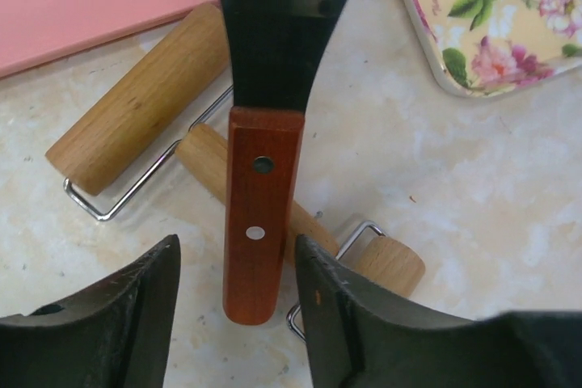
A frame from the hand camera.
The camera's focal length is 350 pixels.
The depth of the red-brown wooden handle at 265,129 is 10cm.
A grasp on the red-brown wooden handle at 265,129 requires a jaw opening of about 2cm.
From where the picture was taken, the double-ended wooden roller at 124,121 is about 16cm away.
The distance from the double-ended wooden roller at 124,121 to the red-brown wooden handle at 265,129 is 8cm.
